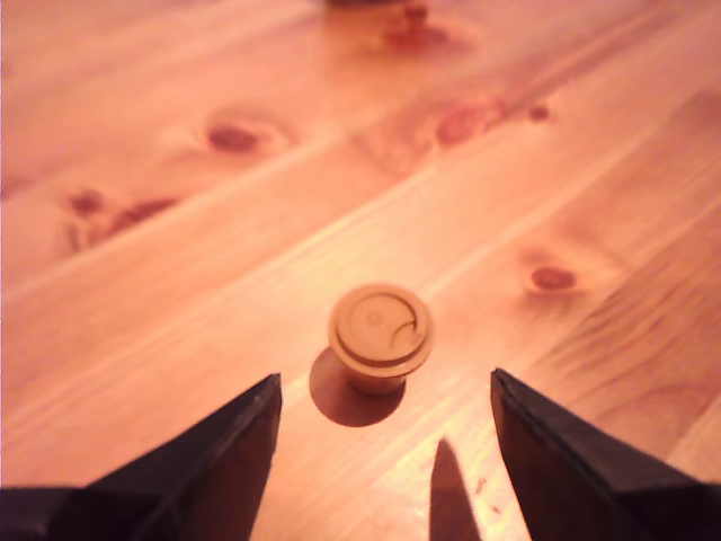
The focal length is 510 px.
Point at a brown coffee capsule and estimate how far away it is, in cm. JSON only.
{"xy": [381, 326], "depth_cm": 14.5}
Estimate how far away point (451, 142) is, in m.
0.24
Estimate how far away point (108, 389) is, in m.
0.16
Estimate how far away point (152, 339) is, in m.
0.17
